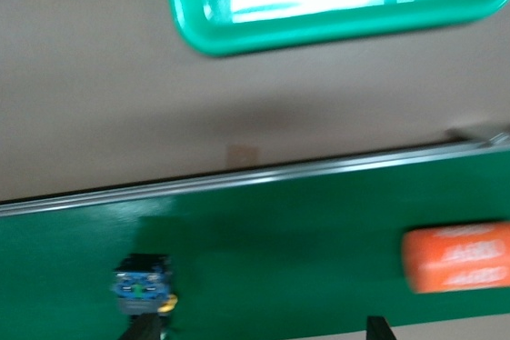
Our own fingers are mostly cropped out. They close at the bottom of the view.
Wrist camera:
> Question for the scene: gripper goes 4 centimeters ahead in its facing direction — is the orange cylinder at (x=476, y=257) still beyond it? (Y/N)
Y.
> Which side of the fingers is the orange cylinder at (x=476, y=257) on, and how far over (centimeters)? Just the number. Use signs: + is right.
+14.6
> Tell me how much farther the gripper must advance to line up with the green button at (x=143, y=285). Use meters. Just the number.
0.105
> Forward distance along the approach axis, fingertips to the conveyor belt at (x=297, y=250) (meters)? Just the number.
0.114
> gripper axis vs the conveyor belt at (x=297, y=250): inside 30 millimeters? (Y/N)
Y.
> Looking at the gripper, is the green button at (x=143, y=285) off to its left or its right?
left
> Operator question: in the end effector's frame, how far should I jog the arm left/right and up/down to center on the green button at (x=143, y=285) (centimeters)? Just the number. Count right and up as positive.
-10.1, -2.1
